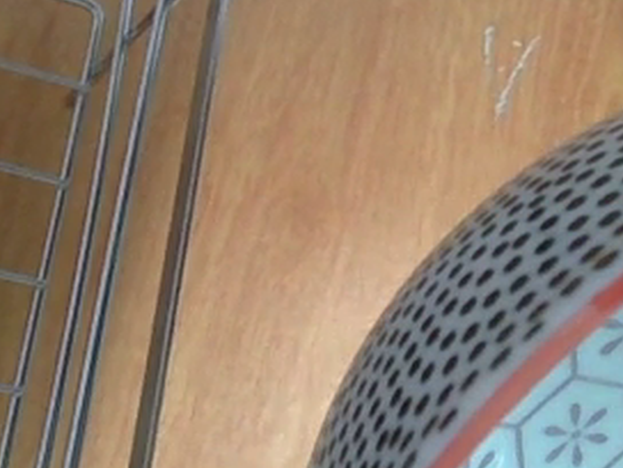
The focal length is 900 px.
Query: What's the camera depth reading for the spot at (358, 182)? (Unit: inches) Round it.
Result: 13 inches
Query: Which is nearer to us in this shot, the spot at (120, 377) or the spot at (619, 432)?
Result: the spot at (619, 432)
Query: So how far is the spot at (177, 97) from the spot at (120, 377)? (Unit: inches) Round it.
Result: 4 inches
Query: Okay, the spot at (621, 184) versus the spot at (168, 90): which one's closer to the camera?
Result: the spot at (621, 184)
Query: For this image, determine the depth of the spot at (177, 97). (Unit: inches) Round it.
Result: 12 inches
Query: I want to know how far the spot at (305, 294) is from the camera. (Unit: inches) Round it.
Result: 12 inches
